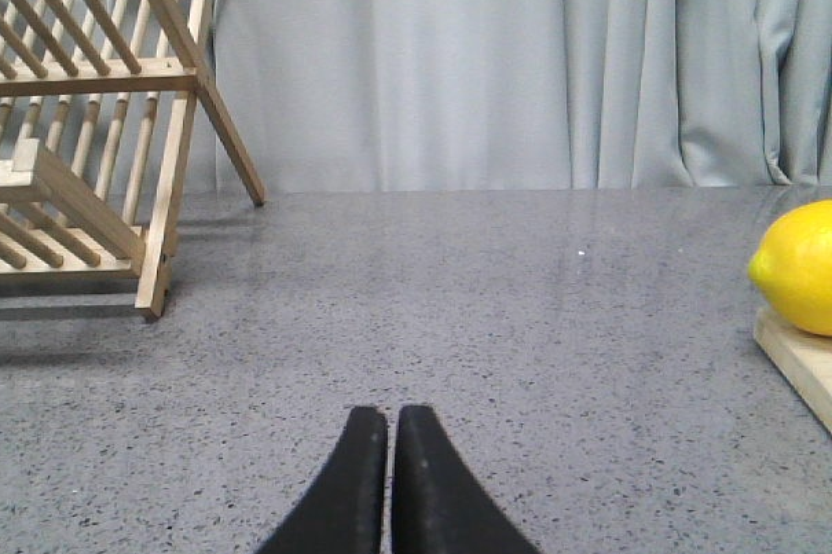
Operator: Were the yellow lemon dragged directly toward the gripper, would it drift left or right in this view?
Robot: left
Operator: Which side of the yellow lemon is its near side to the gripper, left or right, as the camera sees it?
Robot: left
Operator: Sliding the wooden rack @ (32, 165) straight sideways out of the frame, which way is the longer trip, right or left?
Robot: right
